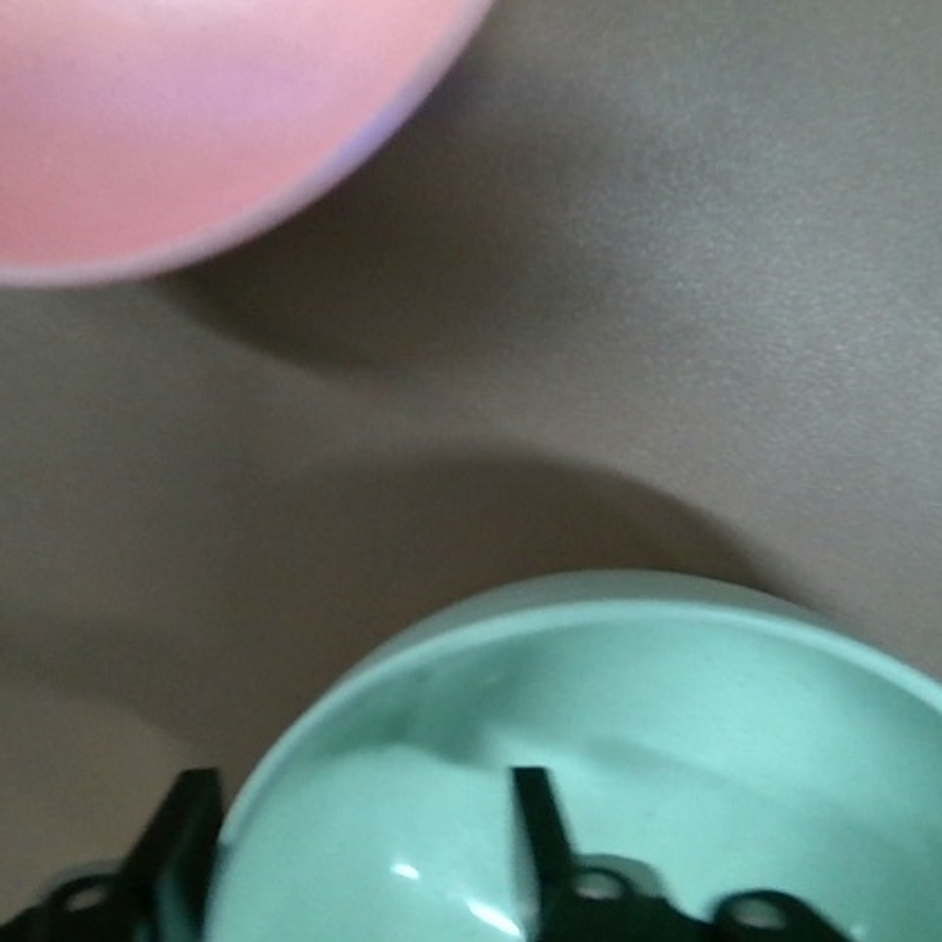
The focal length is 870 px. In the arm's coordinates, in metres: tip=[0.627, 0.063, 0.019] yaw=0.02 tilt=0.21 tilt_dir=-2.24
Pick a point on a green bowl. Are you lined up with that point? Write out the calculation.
Green bowl: at (665, 846)
Going straight down, the gripper lands at: (374, 781)
Offset right in the picture ≈ 0.060 m
Offset up in the picture ≈ -0.020 m
Picture right, in the arm's axes = (cos(yaw), sin(yaw)) = (cos(0.02), sin(0.02)) = (1.000, 0.020)
Picture up, in the arm's axes = (-sin(yaw), cos(yaw)) = (-0.020, 1.000)
Move = offset right × picture right + offset up × picture up = 0.060 × (1.000, 0.020) + (-0.020) × (-0.020, 1.000) = (0.060, -0.019) m
New position = tip + move = (0.627, 0.063) + (0.060, -0.019) = (0.687, 0.044) m
Distance to move = √(0.060² + (-0.019)²) = 0.063 m
Lined up (within 0.02 m)? 0.063 ≥ 0.02, so no
